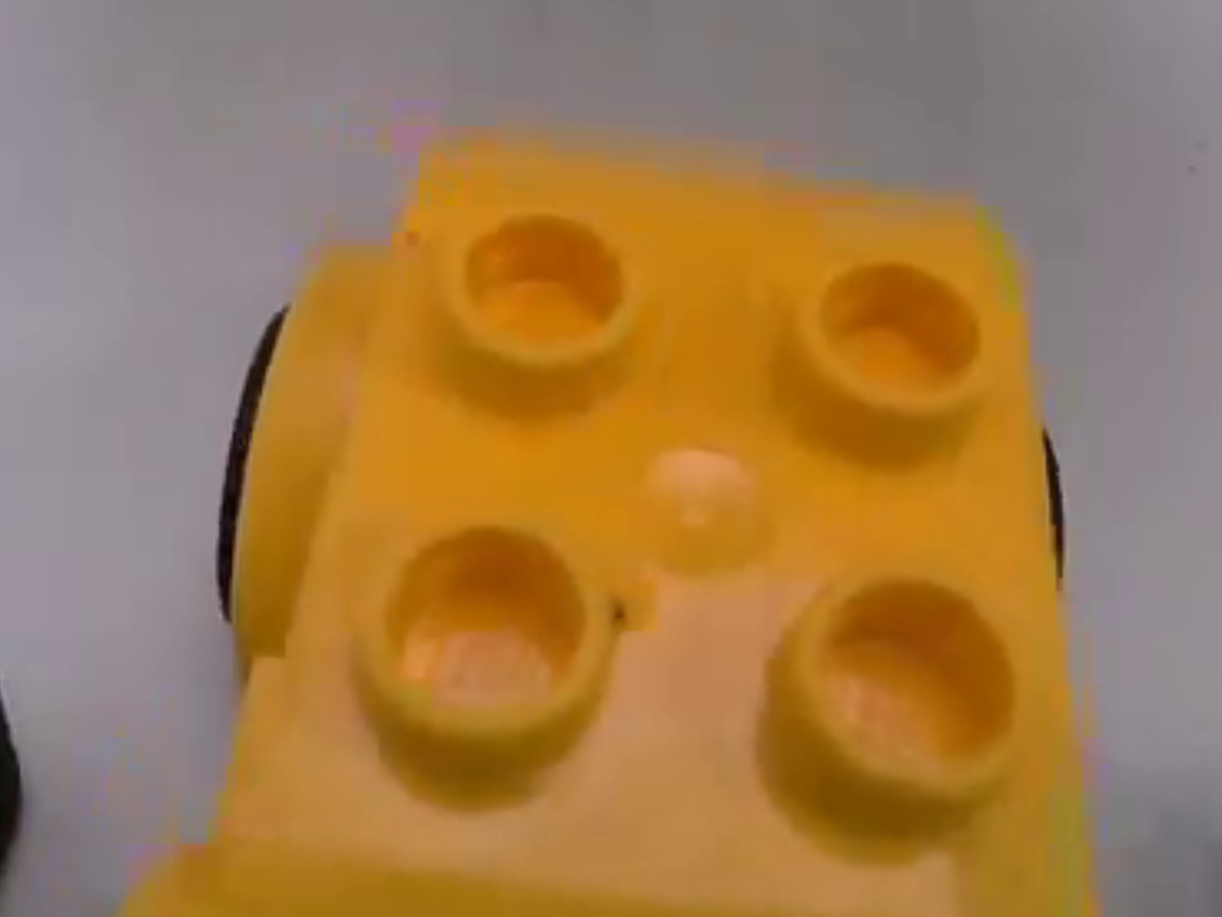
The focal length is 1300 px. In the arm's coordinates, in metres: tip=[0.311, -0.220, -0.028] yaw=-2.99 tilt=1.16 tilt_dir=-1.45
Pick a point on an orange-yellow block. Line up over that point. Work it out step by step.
Orange-yellow block: pixel (659, 722)
Spot straight below the gripper: (639, 742)
Error right in the image ≈ -0.001 m
Error up in the image ≈ -0.010 m
Image right, in the arm's axes = (cos(yaw), sin(yaw)) = (cos(-2.99), sin(-2.99)) = (-0.989, -0.151)
Image up, in the arm's axes = (-sin(yaw), cos(yaw)) = (0.151, -0.989)
Move = error right × image right + error up × image up = -0.001 × (-0.989, -0.151) + (-0.010) × (0.151, -0.989) = (-0.001, 0.010) m
New position = tip + move = (0.311, -0.220) + (-0.001, 0.010) = (0.310, -0.210) m
Distance to move = √((-0.001)² + 0.010²) = 0.010 m
Already lined up (within 0.02 m)? 0.010 < 0.02, so yes
